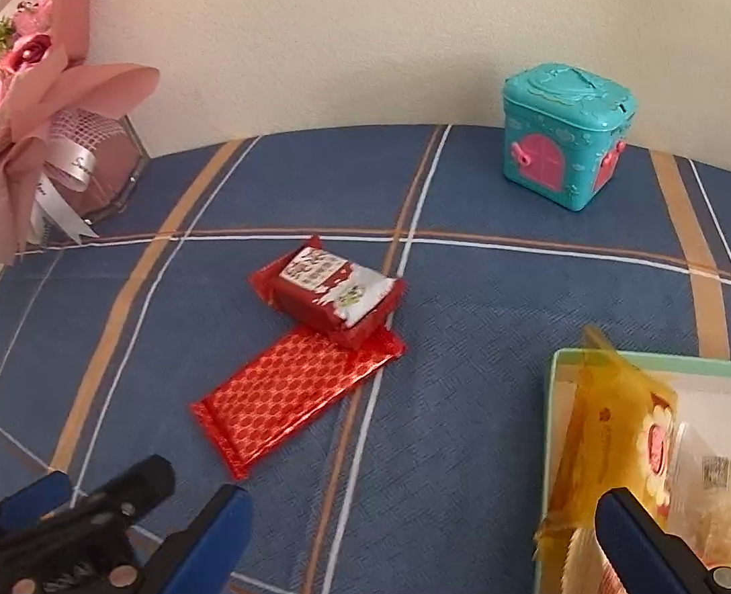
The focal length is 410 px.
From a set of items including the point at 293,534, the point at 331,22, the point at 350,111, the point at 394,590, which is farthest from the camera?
the point at 350,111

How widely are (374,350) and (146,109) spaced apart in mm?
431

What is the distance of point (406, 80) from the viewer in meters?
0.344

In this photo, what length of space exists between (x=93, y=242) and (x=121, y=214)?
4.5 cm

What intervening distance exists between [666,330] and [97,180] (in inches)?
21.29

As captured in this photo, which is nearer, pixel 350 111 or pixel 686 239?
pixel 686 239

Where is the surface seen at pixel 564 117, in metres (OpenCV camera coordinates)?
(0.117, -0.117, 0.218)

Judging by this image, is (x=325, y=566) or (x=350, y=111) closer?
(x=325, y=566)

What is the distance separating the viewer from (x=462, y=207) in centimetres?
28.8

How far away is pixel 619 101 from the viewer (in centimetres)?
21.6

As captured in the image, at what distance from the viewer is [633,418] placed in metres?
0.130

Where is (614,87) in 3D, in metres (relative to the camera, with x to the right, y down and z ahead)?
(0.164, -0.157, 0.225)

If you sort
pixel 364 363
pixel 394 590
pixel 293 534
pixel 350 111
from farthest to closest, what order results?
pixel 350 111 > pixel 364 363 > pixel 293 534 > pixel 394 590

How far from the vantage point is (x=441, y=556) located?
0.527ft

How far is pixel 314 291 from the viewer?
0.228m

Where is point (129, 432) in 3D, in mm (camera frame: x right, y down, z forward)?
(-166, 84, 240)

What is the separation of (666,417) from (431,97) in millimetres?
329

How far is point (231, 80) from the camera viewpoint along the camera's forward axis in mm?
377

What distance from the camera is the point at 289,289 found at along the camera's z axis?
23.4 centimetres

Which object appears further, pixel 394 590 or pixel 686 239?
pixel 686 239

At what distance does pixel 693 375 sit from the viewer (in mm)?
164

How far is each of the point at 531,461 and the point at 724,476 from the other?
0.316 feet

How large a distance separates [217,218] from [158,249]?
2.47 inches
